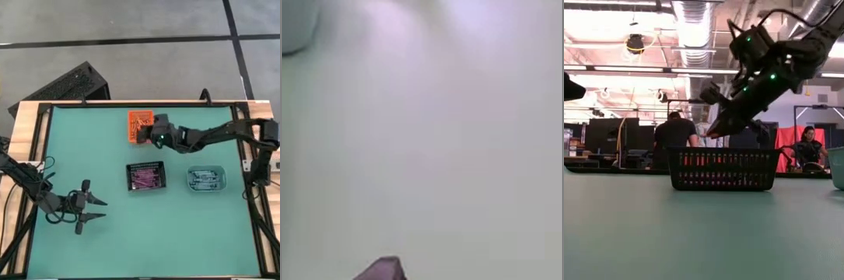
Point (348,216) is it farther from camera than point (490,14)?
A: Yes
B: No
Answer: B
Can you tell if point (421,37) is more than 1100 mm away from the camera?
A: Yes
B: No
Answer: B
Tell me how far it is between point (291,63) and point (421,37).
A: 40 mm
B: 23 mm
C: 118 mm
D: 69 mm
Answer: C
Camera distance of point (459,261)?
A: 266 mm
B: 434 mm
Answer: A
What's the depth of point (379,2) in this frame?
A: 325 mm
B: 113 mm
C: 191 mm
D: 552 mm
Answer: D
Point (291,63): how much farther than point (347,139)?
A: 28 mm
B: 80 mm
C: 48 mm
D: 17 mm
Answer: B
